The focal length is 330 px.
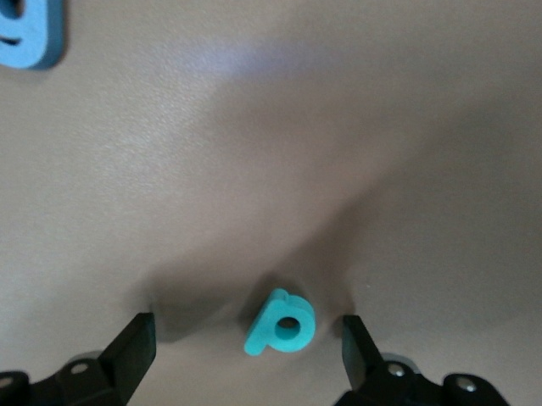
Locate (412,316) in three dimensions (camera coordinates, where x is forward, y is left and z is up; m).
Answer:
(0.143, -0.062, -0.050)

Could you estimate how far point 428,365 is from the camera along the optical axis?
5.86 inches

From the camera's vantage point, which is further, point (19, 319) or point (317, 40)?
point (19, 319)

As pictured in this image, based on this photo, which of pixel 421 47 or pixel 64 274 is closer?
pixel 421 47

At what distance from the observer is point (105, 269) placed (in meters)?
0.14

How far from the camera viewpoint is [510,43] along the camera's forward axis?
0.11 m

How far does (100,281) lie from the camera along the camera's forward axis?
0.15 m

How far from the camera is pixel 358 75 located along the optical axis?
0.12m

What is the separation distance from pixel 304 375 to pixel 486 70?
0.485 ft

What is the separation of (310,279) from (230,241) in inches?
1.49

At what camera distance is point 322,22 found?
0.11 meters

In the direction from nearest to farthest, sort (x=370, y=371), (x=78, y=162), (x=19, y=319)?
(x=370, y=371) < (x=78, y=162) < (x=19, y=319)

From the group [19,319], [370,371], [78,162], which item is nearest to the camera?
[370,371]

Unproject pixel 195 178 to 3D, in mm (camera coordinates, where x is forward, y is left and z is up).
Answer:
(132, 30, 10)

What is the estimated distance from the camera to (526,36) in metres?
0.11

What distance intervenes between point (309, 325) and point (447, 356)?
6.8 centimetres

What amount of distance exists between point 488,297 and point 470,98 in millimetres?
84

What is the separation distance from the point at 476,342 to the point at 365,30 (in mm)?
140

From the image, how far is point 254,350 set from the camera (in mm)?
140

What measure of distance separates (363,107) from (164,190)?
0.08 m

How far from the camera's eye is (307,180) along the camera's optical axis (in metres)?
0.13

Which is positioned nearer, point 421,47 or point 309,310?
point 421,47

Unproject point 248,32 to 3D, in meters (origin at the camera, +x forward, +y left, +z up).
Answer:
(0.117, 0.008, 0.061)
